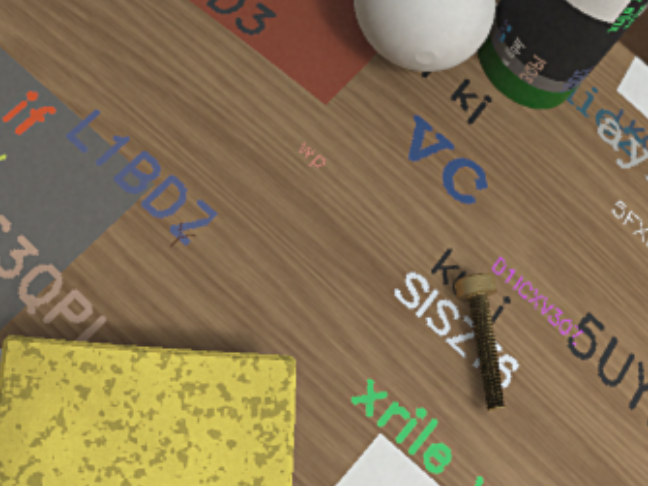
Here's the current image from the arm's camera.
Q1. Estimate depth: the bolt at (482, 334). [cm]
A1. Around 25.1 centimetres

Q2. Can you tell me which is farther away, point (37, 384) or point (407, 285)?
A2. Point (407, 285)

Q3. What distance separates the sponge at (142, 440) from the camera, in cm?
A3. Around 19.6 centimetres

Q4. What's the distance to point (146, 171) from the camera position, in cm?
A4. Around 25.5 centimetres

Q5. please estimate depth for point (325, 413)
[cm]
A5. Around 24.0 centimetres

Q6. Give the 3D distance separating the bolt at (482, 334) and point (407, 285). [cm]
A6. Around 3.3 centimetres

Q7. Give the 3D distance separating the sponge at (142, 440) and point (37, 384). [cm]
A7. Around 3.5 centimetres

